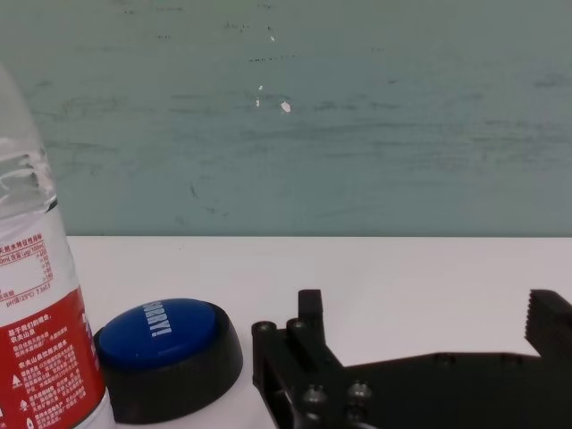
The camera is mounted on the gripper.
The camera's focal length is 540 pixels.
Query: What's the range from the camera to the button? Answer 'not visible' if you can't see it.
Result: 0.280 meters.
